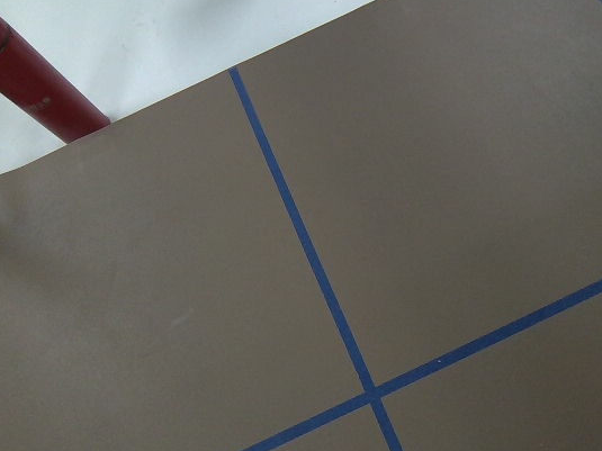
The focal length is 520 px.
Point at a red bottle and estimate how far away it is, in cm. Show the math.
Pixel: (37, 86)
Edge pixels: (15, 103), (51, 65)
Size in the image = √((51 − 15)² + (103 − 65)²) = 52 px
True size ≈ 5.5 cm
Depth = focal length × true size ÷ size in the image = 520 × 5.5 ÷ 52 = 55.0 cm
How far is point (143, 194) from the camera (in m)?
0.560
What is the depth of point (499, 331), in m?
0.459
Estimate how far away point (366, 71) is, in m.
0.572
